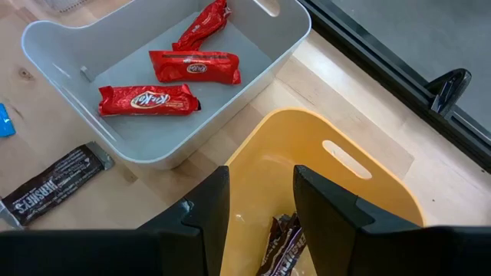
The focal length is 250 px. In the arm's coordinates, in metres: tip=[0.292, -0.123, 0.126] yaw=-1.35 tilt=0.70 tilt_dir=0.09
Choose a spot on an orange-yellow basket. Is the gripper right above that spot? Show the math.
Orange-yellow basket: at (383, 191)
Spot straight below the gripper: (239, 202)
Gap right in the image ~ 0.108 m
Gap up in the image ~ 0.006 m
Image right, in the arm's axes = (cos(yaw), sin(yaw)) = (cos(-1.35), sin(-1.35)) = (0.219, -0.976)
Image up, in the arm's axes = (-sin(yaw), cos(yaw)) = (0.976, 0.219)
Move = gap right * image right + gap up * image up = 0.108 * (0.219, -0.976) + 0.006 * (0.976, 0.219) = (0.030, -0.104) m
Target = tip + move = (0.292, -0.123) + (0.030, -0.104) = (0.322, -0.227) m
Length of the move = sqrt(0.030**2 + (-0.104)**2) = 0.108 m
Lined up (within 0.02 m)? 0.108 >= 0.02, so no
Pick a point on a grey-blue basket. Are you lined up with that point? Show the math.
Grey-blue basket: at (69, 46)
Spot straight below the gripper: (239, 202)
Gap right in the image ~ -0.147 m
Gap up in the image ~ 0.117 m
Image right, in the arm's axes = (cos(yaw), sin(yaw)) = (cos(-1.35), sin(-1.35)) = (0.219, -0.976)
Image up, in the arm's axes = (-sin(yaw), cos(yaw)) = (0.976, 0.219)
Move = gap right * image right + gap up * image up = -0.147 * (0.219, -0.976) + 0.117 * (0.976, 0.219) = (0.082, 0.169) m
Target = tip + move = (0.292, -0.123) + (0.082, 0.169) = (0.374, 0.046) m
Length of the move = sqrt(0.082**2 + 0.169**2) = 0.188 m
Lined up (within 0.02 m)? 0.188 >= 0.02, so no
